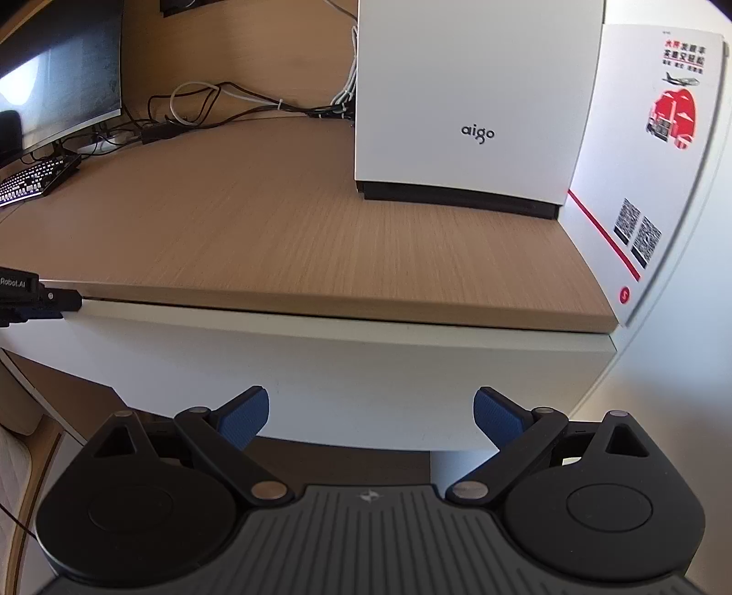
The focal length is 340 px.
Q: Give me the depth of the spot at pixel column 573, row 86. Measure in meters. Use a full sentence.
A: The scene depth at the spot at pixel column 573, row 86 is 0.189 m.
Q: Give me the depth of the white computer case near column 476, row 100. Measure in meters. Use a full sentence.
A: The scene depth at the white computer case near column 476, row 100 is 0.214 m.
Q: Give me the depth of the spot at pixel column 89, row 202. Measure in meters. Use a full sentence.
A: The scene depth at the spot at pixel column 89, row 202 is 0.328 m.
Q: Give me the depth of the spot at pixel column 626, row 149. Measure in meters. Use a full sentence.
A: The scene depth at the spot at pixel column 626, row 149 is 0.185 m.
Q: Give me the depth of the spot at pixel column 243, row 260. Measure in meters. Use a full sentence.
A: The scene depth at the spot at pixel column 243, row 260 is 0.218 m.
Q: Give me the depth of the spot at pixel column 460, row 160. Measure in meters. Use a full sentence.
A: The scene depth at the spot at pixel column 460, row 160 is 0.248 m.
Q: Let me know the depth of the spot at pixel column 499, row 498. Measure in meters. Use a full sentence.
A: The picture puts the spot at pixel column 499, row 498 at a depth of 0.056 m.
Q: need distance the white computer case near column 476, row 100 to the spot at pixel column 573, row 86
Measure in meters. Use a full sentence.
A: The estimated distance from the spot at pixel column 573, row 86 to the white computer case near column 476, row 100 is 0.087 m.
